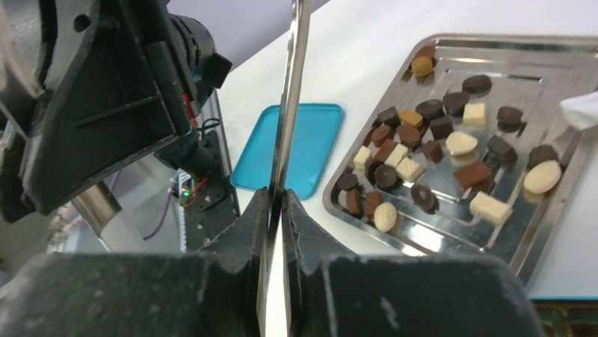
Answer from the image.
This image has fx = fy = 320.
### Flicking between left and right images of a stereo camera here, which would appear to jump more: the teal lid at <300, 146> or the chocolate at <472, 174>?
the chocolate

### A point further along the ray from the chocolate at <472, 174> past the teal lid at <300, 146> lies on which side of the teal lid at <300, 146>, left or right?
left

### Would a small leftward shift of the gripper, as seen by the wrist camera, take it away from or toward the chocolate at <472, 174>?
away from

